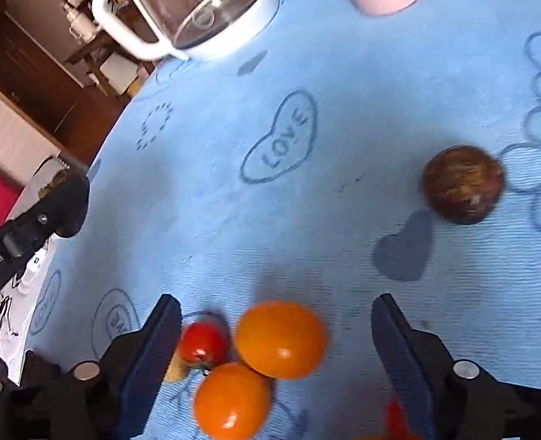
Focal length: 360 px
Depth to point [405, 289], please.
6.1 inches
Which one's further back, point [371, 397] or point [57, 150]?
point [57, 150]
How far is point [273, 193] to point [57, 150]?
149.9 inches
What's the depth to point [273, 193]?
9.0 inches
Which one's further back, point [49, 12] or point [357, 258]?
point [49, 12]
